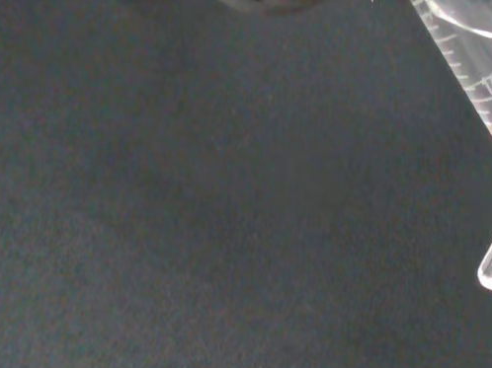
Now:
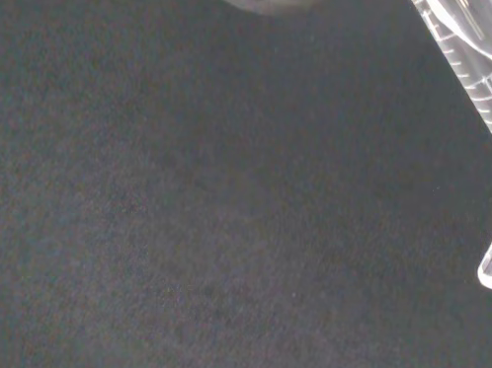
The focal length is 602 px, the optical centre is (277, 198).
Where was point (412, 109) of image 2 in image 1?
[377, 159]
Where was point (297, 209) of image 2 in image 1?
[261, 272]
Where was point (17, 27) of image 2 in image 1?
out of view
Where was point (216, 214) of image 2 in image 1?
[174, 283]
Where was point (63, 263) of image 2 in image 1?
[11, 347]
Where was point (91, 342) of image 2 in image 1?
out of view
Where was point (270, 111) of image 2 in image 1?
[229, 171]
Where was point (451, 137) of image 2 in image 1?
[421, 186]
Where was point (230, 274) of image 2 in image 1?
[189, 350]
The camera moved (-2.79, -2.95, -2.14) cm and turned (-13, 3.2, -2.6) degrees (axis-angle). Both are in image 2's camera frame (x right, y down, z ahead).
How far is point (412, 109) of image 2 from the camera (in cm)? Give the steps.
In image 1: (377, 159)
Lens distortion: small
With the camera's turn undone = (377, 159) rotated by (13, -3.2, 2.6) degrees = (351, 22)
Parallax in y = 22 − 109 = -87 px
Pixels from centre = 22 − 198 = -176 px
Depth = (focal length × move down − pixels from centre × move ahead) / parallax = (602 × (-2.95) − (-176) × (-2.14)) / (-87) = (-1775.9 − 376.64) / (-87) = -2152.54 / (-87) = 24.7 cm
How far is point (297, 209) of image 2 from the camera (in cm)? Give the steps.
In image 1: (261, 272)
Lens distortion: small
With the camera's turn undone = (261, 272) rotated by (13, -3.2, 2.6) degrees = (227, 133)
Parallax in y = 133 − 209 = -76 px
Pixels from centre = 133 − 198 = -65 px
Depth = (focal length × move down − pixels from centre × move ahead) / parallax = (602 × (-2.95) − (-65) × (-2.14)) / (-76) = (-1775.9 − 139.1) / (-76) = -1915 / (-76) = 25.2 cm
